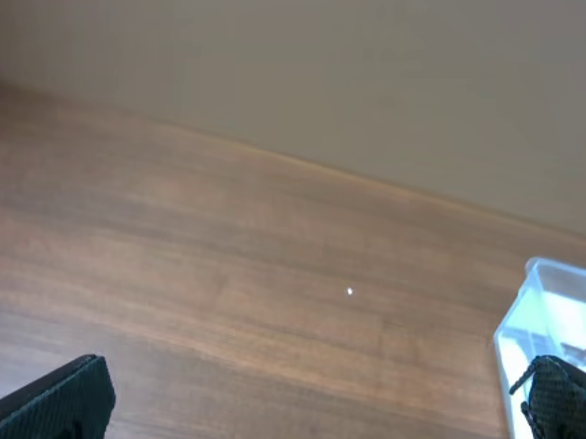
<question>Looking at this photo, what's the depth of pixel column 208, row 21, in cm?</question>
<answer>About 60.2 centimetres.</answer>
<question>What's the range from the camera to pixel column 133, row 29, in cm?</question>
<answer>About 63.0 centimetres.</answer>
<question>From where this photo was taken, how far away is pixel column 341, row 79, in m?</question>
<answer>About 0.605 metres.</answer>
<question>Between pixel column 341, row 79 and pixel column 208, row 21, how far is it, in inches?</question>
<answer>About 7.7 inches.</answer>
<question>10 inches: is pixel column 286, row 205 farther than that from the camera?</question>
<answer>Yes.</answer>
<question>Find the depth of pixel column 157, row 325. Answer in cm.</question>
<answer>About 39.2 centimetres.</answer>
